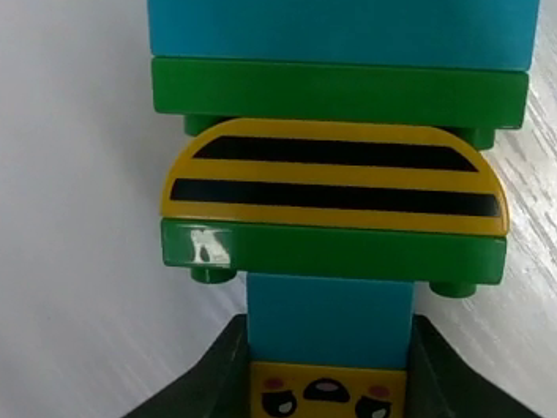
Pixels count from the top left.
the surface at x=254, y=106 distance from viewpoint: 108 millimetres
depth at the surface at x=554, y=204: 132 millimetres
the surface at x=346, y=85 camera range: 104 millimetres
3D dist the surface at x=254, y=106 to the surface at x=414, y=67: 28 millimetres
the surface at x=346, y=85 to the surface at x=442, y=205 straight line: 26 millimetres
deeper object, the surface at x=442, y=205 vs the surface at x=147, y=139: the surface at x=147, y=139
spatial distance the surface at x=147, y=139 to the surface at x=554, y=204: 92 millimetres
depth to the surface at x=155, y=2: 105 millimetres
